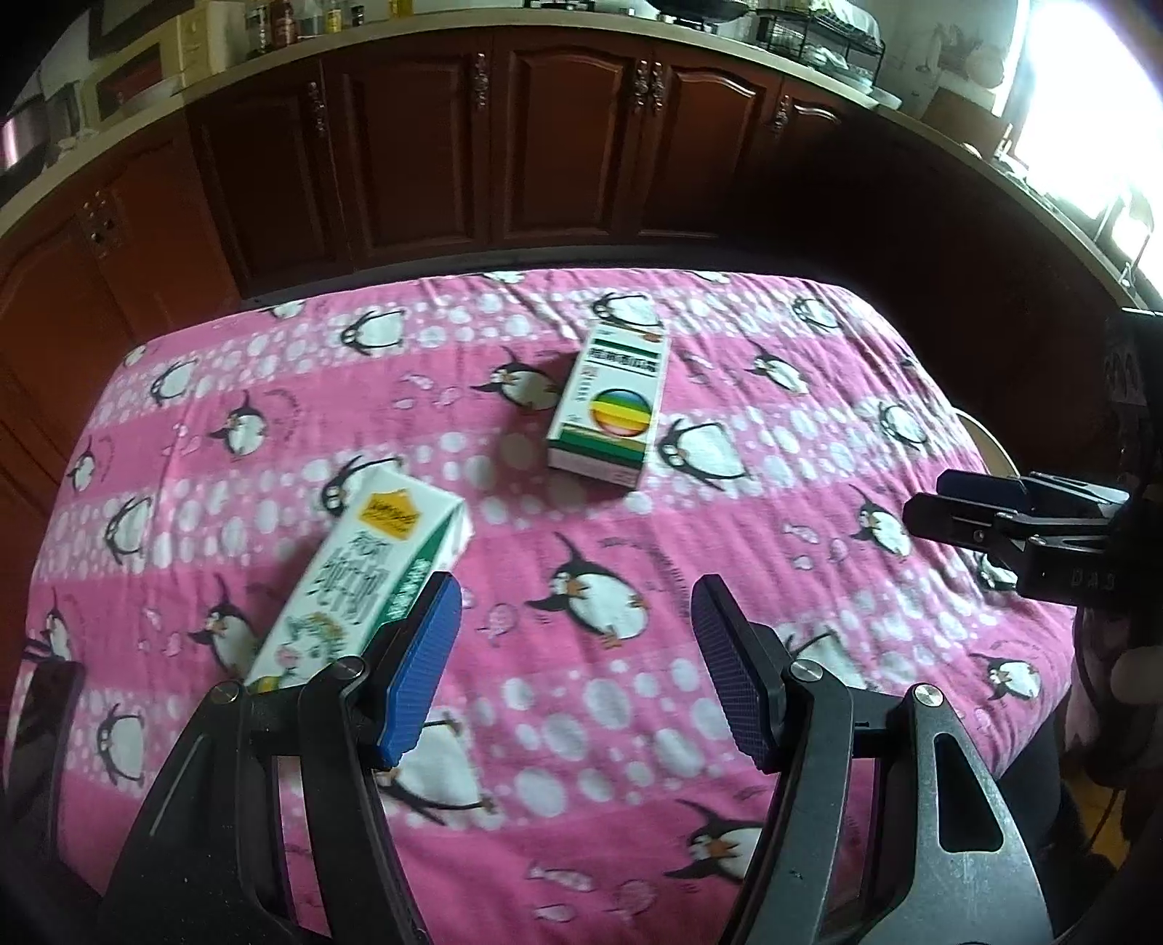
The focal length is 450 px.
In camera terms, the target is the pink cloth at (726, 509): what left/right, up/down and forward/back move should the rainbow circle at (611, 408) make to get there?
Right 2.6 inches, down 2.1 inches and forward 0.2 inches.

Is the rainbow circle at (611, 408) more than 3 inches in width? Write 1 for yes and 0 for no.
0

